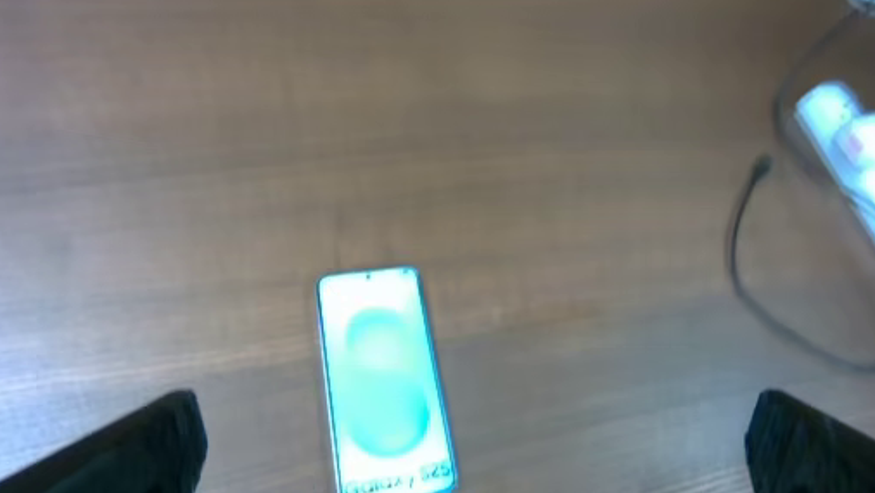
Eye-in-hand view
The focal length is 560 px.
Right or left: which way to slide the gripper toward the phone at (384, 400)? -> left
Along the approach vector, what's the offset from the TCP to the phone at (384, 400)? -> 0.194m
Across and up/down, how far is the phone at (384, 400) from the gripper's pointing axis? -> left by 0.060m and down by 0.182m
